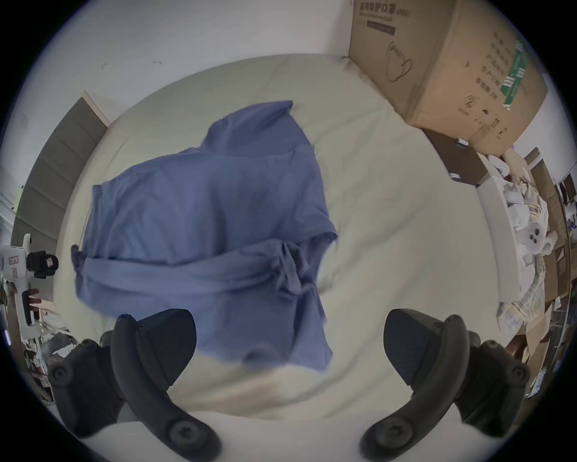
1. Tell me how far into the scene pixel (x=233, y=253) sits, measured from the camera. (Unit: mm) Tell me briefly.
The z-distance from the camera to pixel (x=233, y=253) is 205 millimeters.
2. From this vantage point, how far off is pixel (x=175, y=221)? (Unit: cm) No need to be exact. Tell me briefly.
Pixel (x=175, y=221) appears at a camera distance of 23 centimeters.
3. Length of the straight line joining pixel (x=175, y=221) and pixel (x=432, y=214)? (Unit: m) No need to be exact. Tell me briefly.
Measured point to point, pixel (x=175, y=221) and pixel (x=432, y=214) are 0.42 meters apart.
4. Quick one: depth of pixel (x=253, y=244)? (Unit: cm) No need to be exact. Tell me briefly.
The distance between the lens and pixel (x=253, y=244) is 21 centimeters.
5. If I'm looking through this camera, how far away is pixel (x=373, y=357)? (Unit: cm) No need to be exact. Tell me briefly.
Pixel (x=373, y=357) appears at a camera distance of 16 centimeters.
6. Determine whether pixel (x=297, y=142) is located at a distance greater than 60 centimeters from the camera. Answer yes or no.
no
